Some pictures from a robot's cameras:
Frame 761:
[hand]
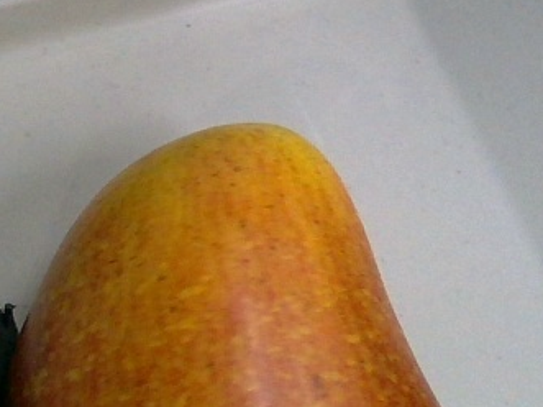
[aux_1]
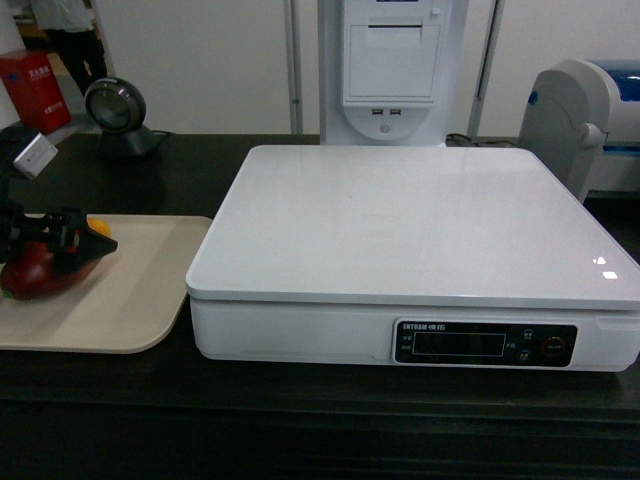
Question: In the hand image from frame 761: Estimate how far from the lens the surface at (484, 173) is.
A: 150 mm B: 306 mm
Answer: A

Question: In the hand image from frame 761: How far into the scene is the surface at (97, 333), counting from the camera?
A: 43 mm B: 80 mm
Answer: B

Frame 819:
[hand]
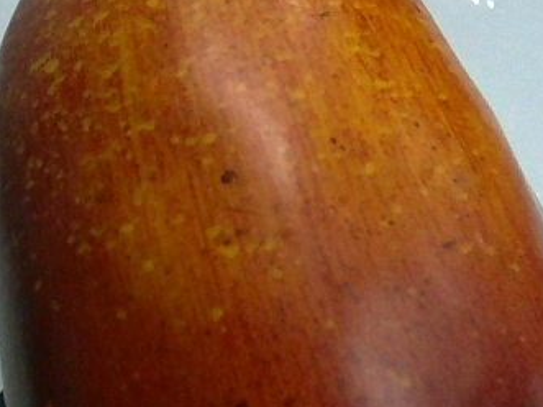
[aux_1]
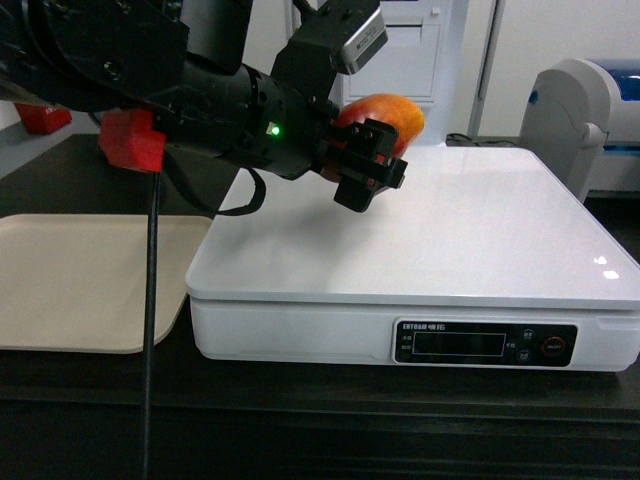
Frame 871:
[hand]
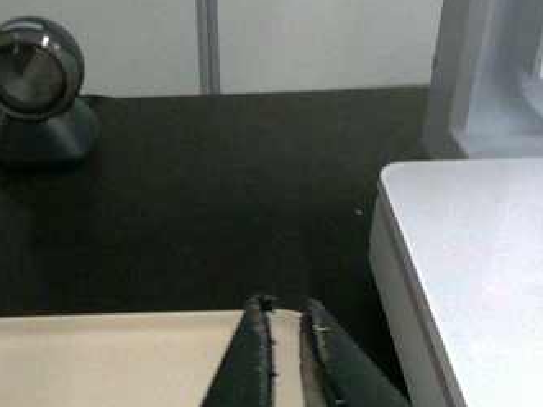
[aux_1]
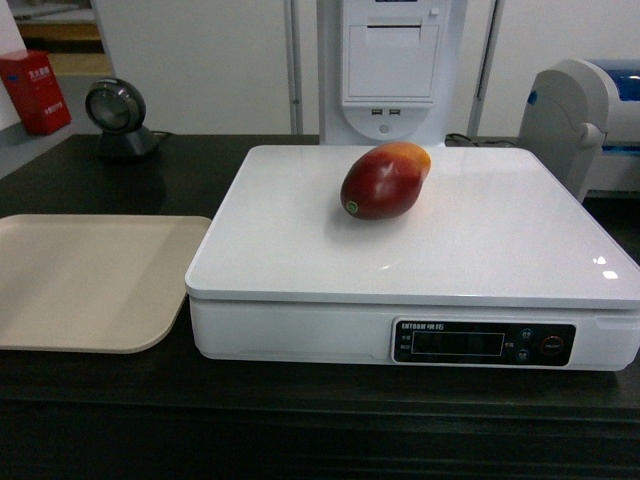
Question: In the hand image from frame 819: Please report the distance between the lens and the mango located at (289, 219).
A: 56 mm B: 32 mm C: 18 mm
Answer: A

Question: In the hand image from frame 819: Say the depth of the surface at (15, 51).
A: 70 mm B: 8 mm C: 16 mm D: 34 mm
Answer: A

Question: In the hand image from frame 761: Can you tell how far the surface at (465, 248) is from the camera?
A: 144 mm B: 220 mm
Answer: A

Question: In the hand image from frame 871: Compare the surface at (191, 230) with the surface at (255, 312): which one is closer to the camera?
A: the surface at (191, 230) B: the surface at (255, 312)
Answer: B

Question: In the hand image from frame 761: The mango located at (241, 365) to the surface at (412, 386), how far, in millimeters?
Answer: 23 mm.

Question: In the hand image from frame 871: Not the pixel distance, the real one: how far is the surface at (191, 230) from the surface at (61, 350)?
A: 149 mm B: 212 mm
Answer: A

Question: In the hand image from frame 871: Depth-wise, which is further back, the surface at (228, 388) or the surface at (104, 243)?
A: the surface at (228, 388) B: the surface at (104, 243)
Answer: B

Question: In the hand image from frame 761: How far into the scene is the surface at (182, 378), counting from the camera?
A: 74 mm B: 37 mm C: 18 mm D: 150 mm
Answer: A

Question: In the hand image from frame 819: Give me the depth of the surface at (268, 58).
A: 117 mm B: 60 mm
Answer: B

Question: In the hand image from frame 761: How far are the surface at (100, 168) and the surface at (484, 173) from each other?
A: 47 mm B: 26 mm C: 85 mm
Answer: C

